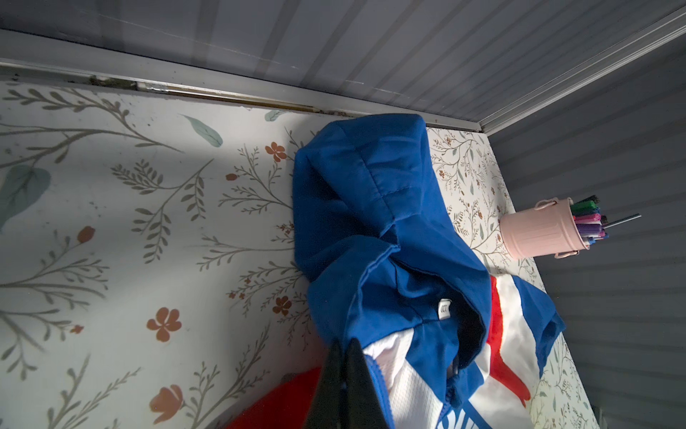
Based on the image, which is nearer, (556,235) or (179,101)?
(179,101)

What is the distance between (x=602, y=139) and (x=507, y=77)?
278mm

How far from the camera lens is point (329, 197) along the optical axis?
0.719 ft

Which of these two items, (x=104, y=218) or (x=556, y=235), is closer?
(x=104, y=218)

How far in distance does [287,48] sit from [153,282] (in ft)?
0.722

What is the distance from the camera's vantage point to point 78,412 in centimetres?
11.6

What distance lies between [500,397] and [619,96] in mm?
622

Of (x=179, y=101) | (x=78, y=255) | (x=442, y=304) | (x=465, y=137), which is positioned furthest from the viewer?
(x=465, y=137)

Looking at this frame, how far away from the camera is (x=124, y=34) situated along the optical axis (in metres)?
0.177

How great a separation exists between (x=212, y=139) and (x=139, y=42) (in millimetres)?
88

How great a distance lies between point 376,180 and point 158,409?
18.6 cm

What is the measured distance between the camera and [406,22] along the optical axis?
253mm

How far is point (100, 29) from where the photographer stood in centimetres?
16.9

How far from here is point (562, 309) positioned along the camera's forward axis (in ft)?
2.033

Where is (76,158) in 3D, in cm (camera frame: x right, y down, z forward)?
(-15.4, -3.0, 13.9)

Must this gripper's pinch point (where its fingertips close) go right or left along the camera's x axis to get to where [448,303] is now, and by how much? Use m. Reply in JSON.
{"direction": "right", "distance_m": 0.097}

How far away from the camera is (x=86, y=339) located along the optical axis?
0.123 metres

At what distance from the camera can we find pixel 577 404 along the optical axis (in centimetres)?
51.3

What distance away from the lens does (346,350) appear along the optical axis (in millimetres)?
86

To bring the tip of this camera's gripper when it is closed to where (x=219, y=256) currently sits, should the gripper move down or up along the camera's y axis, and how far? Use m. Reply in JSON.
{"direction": "up", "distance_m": 0.022}

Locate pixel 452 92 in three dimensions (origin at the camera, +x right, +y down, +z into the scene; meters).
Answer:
(0.202, -0.210, 0.443)

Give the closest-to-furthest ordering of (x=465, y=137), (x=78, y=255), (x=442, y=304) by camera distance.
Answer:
1. (x=78, y=255)
2. (x=442, y=304)
3. (x=465, y=137)

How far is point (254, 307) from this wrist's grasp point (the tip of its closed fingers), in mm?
105

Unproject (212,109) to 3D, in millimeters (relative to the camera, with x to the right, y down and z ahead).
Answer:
(-107, -79, 196)

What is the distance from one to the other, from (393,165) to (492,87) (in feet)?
1.421

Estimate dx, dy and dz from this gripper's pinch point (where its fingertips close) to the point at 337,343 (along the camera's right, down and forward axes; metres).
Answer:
(-0.002, -0.006, -0.007)

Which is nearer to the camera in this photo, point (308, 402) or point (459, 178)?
point (308, 402)
